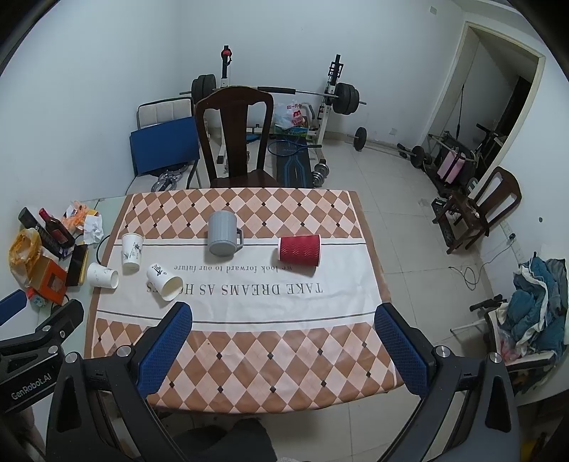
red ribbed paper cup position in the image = x=298, y=250
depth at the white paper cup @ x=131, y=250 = 51 cm.
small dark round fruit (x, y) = Not in frame.
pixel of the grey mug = x=223, y=237
